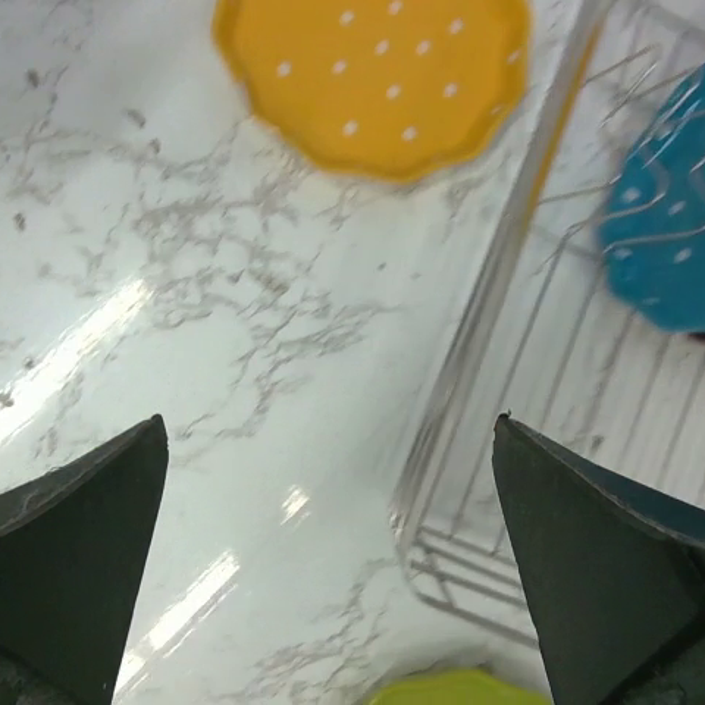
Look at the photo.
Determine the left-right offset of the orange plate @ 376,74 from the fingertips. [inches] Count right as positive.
+1.1
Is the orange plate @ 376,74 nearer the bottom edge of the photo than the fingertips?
no
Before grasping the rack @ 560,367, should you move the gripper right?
yes
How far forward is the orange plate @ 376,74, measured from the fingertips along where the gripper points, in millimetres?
281
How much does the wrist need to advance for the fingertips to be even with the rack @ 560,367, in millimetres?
156
